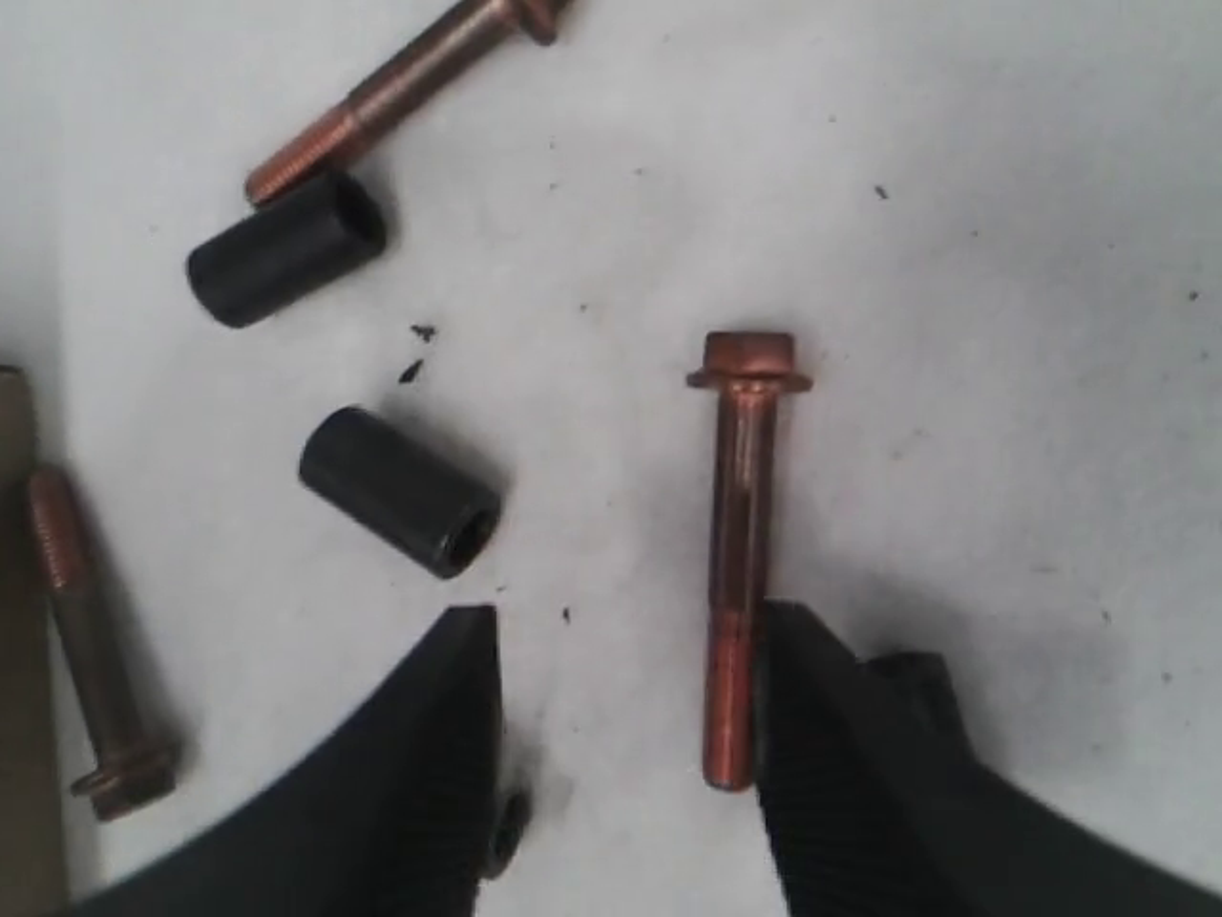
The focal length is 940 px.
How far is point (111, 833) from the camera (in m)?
0.208
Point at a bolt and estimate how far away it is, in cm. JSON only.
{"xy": [743, 554], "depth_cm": 15.5}
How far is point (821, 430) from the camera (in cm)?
16.0
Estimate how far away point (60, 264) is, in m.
0.213
